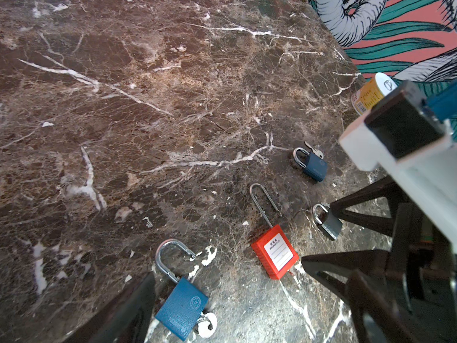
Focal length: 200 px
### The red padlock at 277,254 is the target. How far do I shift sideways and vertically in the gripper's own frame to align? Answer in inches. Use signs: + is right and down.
[1.4, 4.0]

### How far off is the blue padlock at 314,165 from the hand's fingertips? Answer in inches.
10.1

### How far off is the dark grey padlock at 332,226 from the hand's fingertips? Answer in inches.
9.2

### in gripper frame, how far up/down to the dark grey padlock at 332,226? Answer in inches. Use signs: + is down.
4.5

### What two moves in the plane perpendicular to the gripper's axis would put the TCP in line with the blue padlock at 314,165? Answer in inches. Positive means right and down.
[4.3, 2.1]

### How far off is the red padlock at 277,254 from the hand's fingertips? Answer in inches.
5.9

